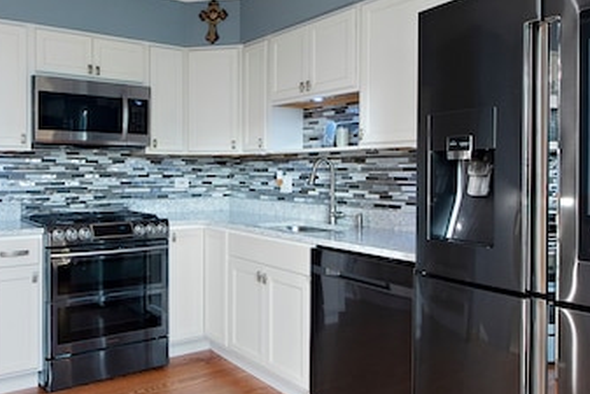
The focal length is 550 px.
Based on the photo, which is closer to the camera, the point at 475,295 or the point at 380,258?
the point at 475,295

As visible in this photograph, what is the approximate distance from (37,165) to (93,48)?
2.79 ft

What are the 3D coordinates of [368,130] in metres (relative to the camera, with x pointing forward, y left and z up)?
(2.82, -0.36, 0.34)

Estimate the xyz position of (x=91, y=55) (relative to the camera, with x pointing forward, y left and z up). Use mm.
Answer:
(3308, 1291, 901)

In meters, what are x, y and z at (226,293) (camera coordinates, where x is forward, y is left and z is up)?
(3.39, 0.43, -0.59)

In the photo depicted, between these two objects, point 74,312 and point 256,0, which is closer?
point 74,312

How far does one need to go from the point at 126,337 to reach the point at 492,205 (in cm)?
226

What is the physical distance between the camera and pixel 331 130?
3.35 m

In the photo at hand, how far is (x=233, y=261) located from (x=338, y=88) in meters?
1.21

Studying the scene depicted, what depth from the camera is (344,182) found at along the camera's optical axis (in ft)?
11.3

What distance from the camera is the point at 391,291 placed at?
2359mm

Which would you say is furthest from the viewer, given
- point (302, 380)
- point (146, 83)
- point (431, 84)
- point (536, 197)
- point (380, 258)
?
point (146, 83)

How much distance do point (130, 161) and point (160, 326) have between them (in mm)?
1202

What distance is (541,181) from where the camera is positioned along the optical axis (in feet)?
5.51

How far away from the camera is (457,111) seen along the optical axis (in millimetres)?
1912

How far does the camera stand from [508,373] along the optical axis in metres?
1.78

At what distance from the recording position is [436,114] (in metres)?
1.99

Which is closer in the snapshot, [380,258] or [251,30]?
[380,258]

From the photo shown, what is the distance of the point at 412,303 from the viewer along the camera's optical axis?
7.44 feet

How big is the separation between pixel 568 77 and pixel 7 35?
2848 millimetres

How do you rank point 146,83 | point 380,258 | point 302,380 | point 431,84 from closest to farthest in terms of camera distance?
1. point 431,84
2. point 380,258
3. point 302,380
4. point 146,83

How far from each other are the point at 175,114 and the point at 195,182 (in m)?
0.64

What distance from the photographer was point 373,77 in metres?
2.81
